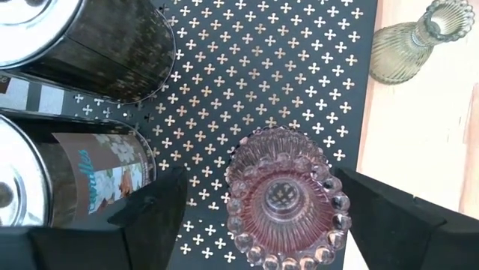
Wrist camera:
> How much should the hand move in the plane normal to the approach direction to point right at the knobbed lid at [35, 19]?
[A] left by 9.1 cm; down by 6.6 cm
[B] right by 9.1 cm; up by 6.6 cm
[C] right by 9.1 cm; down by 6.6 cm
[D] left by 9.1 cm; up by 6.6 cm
[D] left by 9.1 cm; up by 6.6 cm
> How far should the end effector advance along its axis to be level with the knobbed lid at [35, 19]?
0.7 cm
